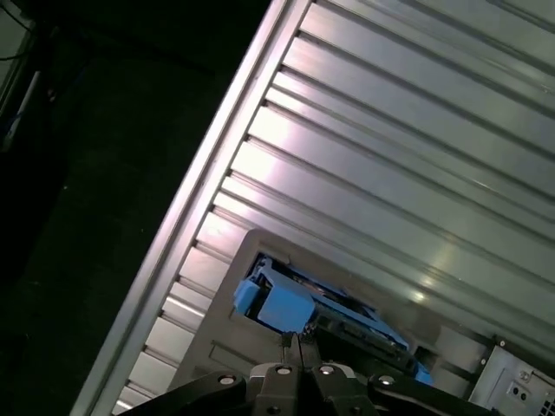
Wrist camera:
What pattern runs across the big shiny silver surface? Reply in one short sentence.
It has long, straight parallel grooves running across it.
Is the point near x=218, y=347 nearer the camera than the spot at pixel x=90, y=264 is? True or false?
True
how far between the point near x=347, y=325 and the point near x=218, y=347
Straight line: 179 mm.
Say whether the point near x=347, y=325 is located less than 400 mm from the camera that shot this. True or false?
True
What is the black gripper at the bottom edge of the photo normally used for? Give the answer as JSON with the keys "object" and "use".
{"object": "black gripper", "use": "grasping and holding objects"}
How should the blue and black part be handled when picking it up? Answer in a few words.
Grip it gently but firmly.
